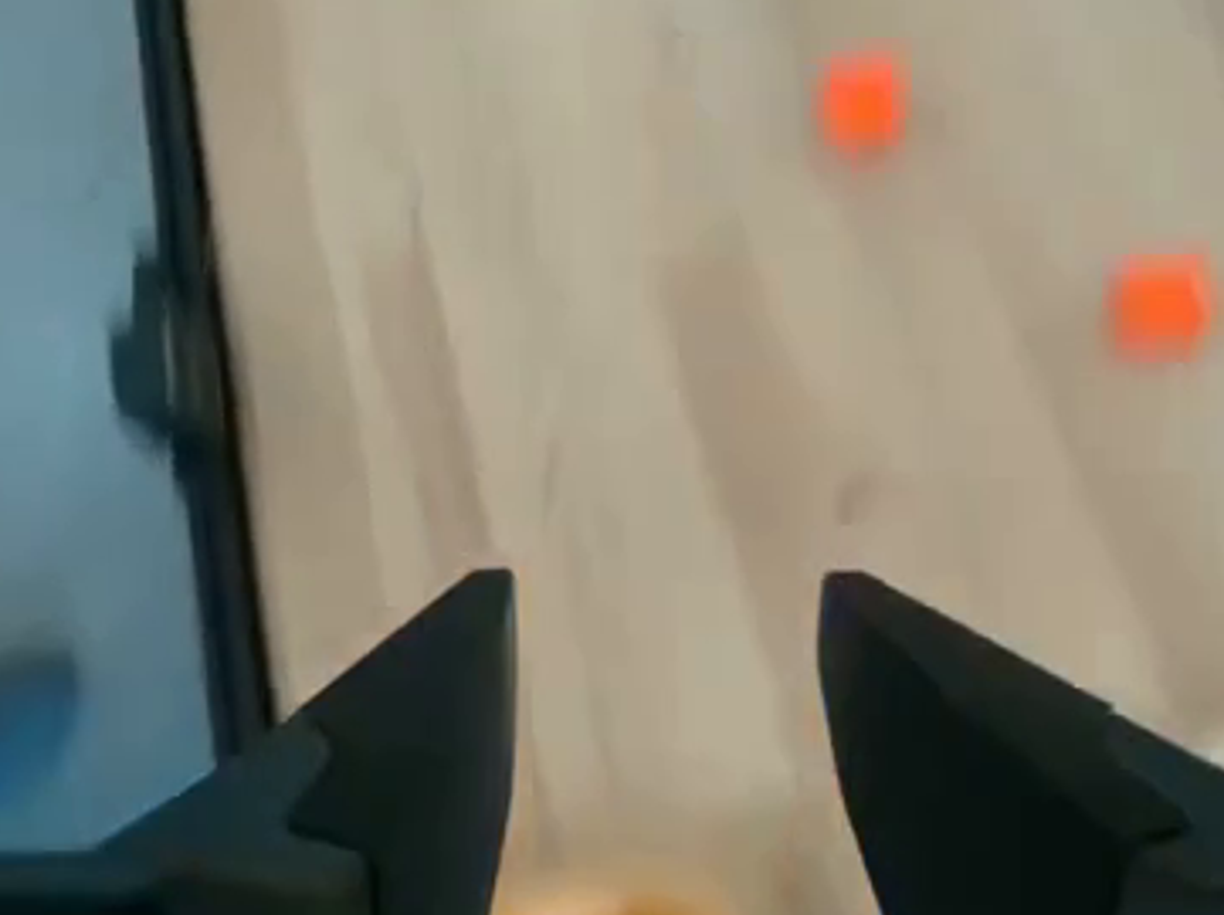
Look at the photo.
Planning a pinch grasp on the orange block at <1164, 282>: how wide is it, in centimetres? 4.0
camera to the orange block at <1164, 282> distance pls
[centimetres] 46.3
